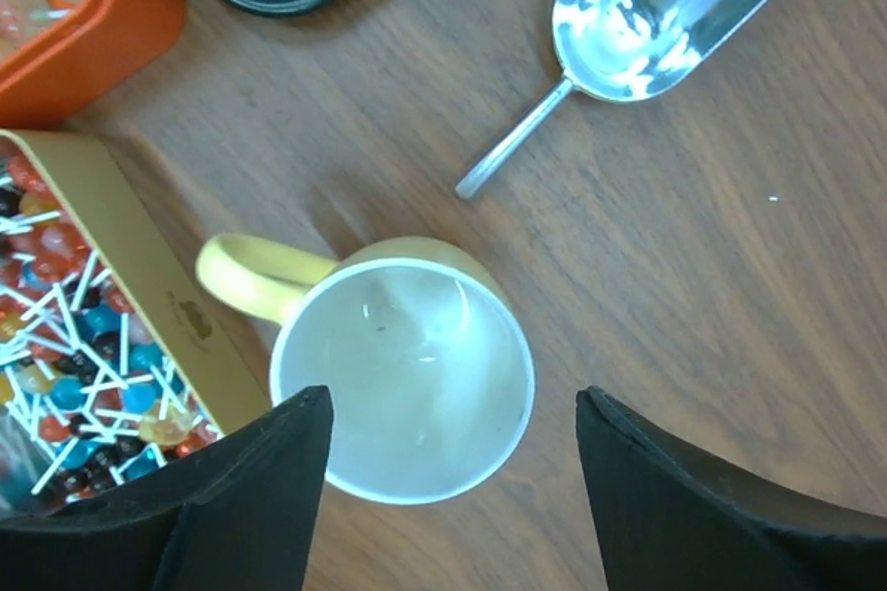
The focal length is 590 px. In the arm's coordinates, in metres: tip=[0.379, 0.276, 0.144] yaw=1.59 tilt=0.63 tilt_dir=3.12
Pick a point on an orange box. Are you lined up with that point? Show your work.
Orange box: pixel (128, 18)
Where the gripper would land if lowered straight down: (446, 299)
Offset right in the picture ≈ -0.114 m
Offset up in the picture ≈ 0.111 m
Picture right, in the arm's axes = (cos(yaw), sin(yaw)) = (cos(1.59), sin(1.59)) = (-0.019, 1.000)
Picture up, in the arm's axes = (-sin(yaw), cos(yaw)) = (-1.000, -0.019)
Move = offset right × picture right + offset up × picture up = -0.114 × (-0.019, 1.000) + 0.111 × (-1.000, -0.019) = (-0.109, -0.116) m
Target = tip + move = (0.379, 0.276) + (-0.109, -0.116) = (0.270, 0.160) m
Distance to move = √((-0.109)² + (-0.116)²) = 0.159 m
Lined up (within 0.02 m)? 0.159 ≥ 0.02, so no
